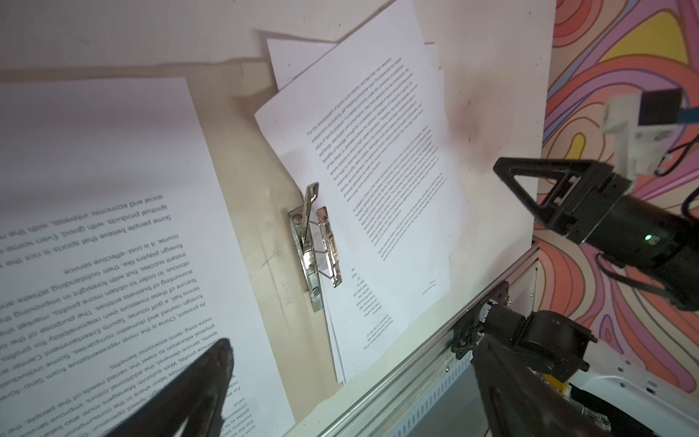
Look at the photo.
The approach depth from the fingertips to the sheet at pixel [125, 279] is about 60 millimetres.
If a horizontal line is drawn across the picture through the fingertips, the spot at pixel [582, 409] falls below it.
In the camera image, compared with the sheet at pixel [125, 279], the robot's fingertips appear lower.
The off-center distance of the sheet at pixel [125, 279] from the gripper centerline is 139 millimetres left.
